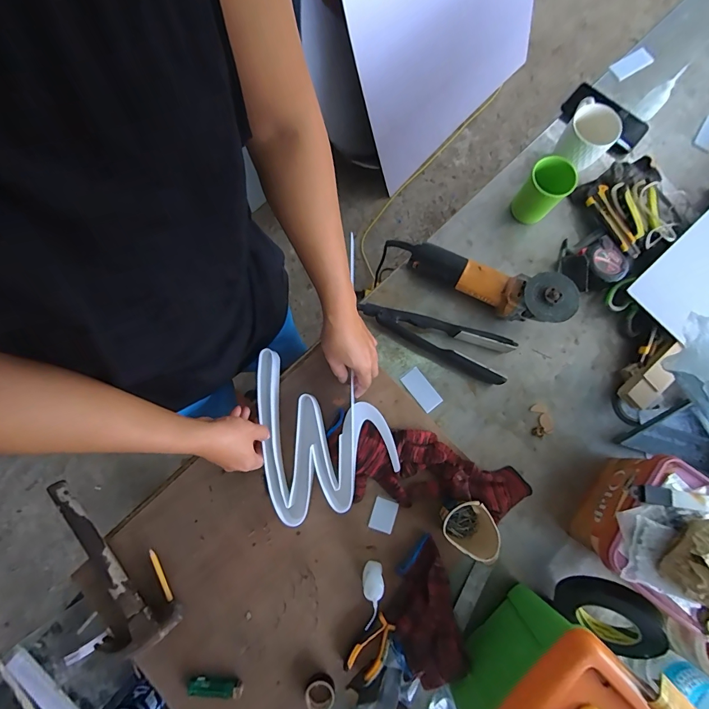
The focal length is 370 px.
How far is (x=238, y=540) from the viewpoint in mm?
608

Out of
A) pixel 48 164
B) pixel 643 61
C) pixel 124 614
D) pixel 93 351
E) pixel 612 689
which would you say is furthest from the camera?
pixel 643 61

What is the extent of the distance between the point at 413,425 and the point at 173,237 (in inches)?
18.25

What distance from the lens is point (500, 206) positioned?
0.731 metres

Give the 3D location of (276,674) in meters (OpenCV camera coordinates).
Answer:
(-0.119, 0.491, 0.571)

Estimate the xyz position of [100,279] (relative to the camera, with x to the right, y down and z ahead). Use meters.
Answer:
(-0.198, -0.059, 0.290)

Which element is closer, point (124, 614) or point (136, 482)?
point (124, 614)

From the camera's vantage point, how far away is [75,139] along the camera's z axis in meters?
0.210

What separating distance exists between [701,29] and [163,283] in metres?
1.063

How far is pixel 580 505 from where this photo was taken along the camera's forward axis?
0.633 meters

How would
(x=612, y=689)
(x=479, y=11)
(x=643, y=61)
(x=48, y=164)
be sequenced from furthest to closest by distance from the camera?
(x=479, y=11) > (x=643, y=61) > (x=612, y=689) > (x=48, y=164)

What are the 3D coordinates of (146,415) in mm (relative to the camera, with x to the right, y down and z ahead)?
(-241, 71, 432)

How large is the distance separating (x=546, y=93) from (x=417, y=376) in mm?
1589

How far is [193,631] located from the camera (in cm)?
57.9

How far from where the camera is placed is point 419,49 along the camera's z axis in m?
1.352

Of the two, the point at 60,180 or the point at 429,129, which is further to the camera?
the point at 429,129

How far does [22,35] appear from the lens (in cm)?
16.8

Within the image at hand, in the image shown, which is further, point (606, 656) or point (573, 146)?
point (573, 146)

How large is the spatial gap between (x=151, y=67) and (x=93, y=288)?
0.535 ft

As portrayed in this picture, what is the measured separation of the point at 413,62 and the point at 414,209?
1.661 feet

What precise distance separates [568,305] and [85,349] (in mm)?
643

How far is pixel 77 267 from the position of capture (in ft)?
0.882

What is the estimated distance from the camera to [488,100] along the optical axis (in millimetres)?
1577
